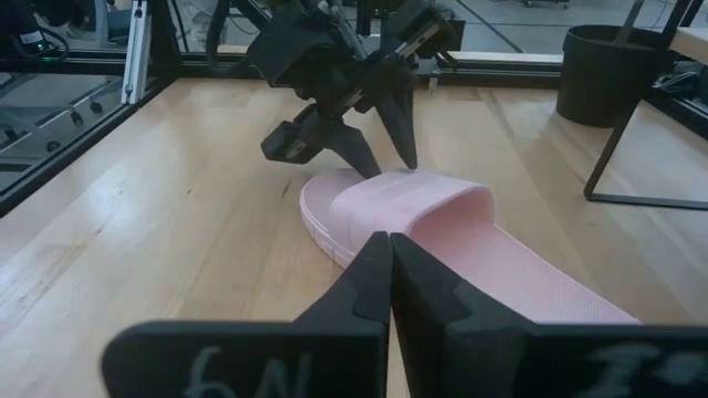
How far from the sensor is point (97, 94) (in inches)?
94.48

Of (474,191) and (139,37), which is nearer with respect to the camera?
(474,191)

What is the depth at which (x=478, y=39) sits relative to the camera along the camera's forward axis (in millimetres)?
3335

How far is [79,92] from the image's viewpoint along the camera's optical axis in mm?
2363

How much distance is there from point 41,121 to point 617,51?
2.703m

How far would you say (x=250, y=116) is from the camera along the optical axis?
457mm

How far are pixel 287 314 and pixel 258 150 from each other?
213 mm

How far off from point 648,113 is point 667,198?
0.224 metres

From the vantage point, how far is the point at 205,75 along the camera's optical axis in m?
0.563

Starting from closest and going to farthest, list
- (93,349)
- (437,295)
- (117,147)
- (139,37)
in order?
(437,295) < (93,349) < (117,147) < (139,37)

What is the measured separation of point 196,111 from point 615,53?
496mm

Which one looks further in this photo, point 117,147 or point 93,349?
point 117,147

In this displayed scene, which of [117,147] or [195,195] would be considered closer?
[195,195]

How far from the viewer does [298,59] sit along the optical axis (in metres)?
0.246

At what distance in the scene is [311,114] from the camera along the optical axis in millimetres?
293

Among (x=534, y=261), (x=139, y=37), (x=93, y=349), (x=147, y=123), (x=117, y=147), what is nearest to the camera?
(x=93, y=349)

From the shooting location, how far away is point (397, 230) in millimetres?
199

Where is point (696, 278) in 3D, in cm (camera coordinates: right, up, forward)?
(24.7, -5.8, 25.4)

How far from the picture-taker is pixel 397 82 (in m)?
0.275

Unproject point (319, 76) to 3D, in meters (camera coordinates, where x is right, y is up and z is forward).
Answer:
(-0.024, 0.093, 0.275)

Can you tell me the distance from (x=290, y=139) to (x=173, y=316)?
0.523 feet

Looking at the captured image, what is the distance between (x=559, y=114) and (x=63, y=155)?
58.7 cm

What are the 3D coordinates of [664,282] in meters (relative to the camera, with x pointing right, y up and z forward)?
(0.220, -0.060, 0.249)
